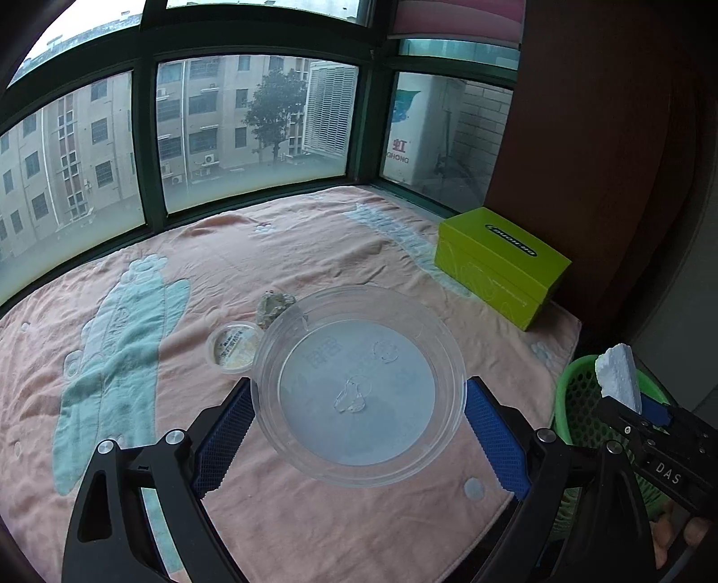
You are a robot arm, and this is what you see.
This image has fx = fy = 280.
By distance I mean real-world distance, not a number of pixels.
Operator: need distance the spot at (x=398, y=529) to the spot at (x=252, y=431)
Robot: ~0.158 m.
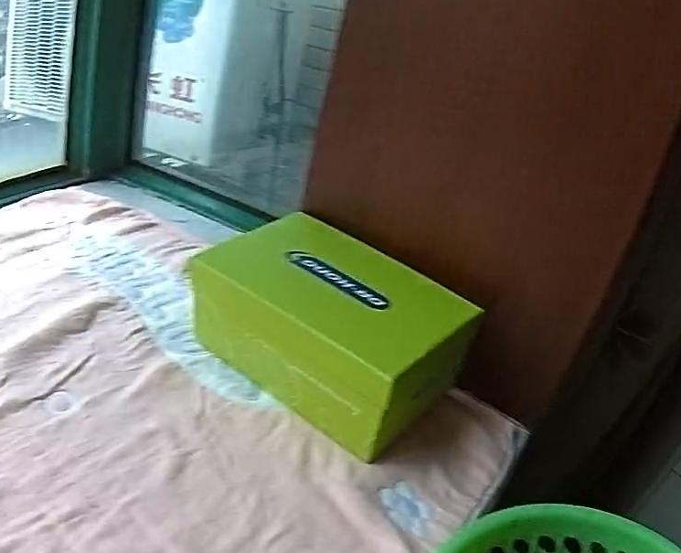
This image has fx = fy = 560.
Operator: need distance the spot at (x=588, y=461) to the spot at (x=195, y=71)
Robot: ~0.981 m.
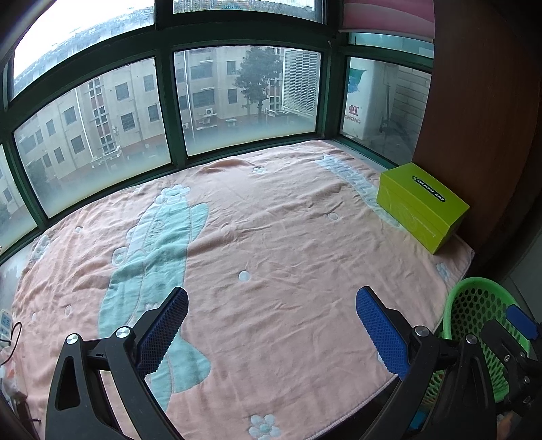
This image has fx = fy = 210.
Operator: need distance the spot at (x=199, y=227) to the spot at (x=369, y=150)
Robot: ~0.690 m.
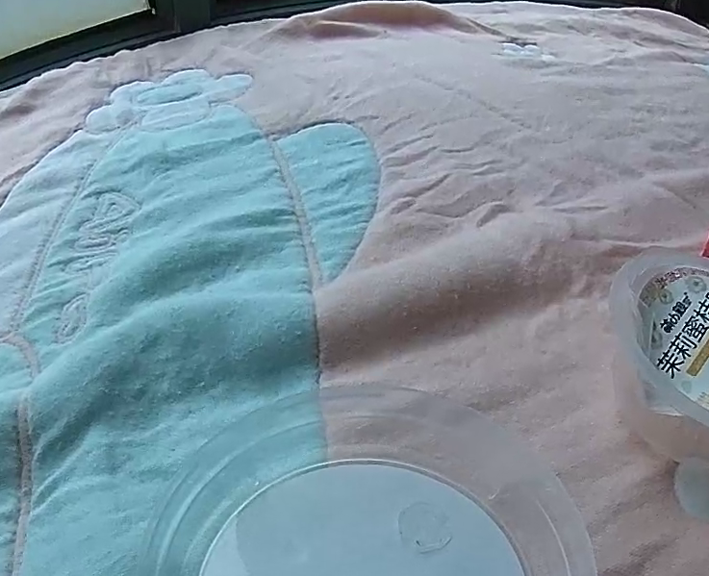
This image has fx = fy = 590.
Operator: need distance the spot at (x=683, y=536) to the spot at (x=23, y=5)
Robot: ~0.542 m.
